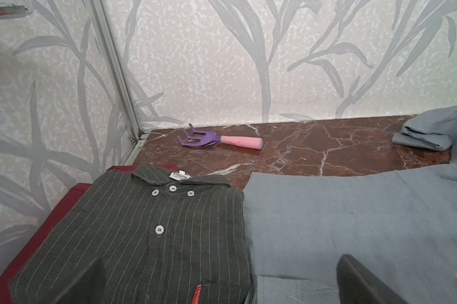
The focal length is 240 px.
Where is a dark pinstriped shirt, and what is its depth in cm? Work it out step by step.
Position in the image: (158, 266)
Edges: (53, 229), (247, 256)
Apparent size = sqrt((247 - 53)^2 + (256 - 229)^2) = 196 px
Physical size: about 24.3 cm
Depth = focal length * physical size / apparent size = 240 * 24.3 / 196 = 29.8 cm
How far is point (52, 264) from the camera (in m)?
0.265
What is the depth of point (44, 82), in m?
0.423
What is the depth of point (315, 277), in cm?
31.0
